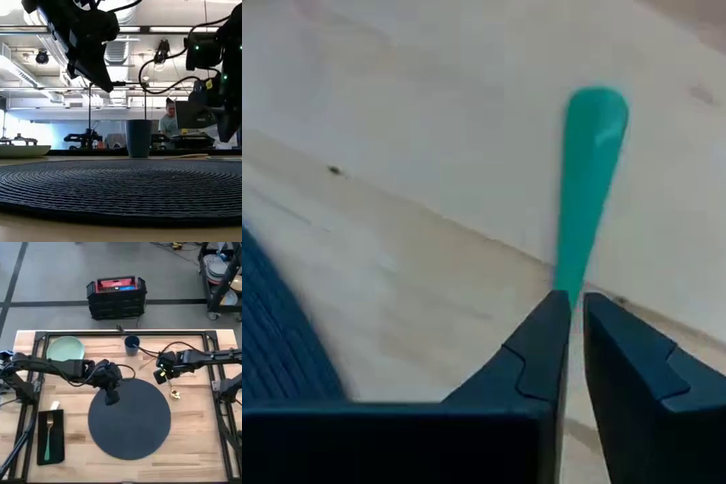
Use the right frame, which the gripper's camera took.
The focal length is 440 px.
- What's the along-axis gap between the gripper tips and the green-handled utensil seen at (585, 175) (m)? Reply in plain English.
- Depth-wise, along the approach, the green-handled utensil seen at (585, 175) lies in front of the fingers by 0.050 metres.
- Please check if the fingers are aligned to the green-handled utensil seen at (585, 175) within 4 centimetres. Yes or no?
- yes
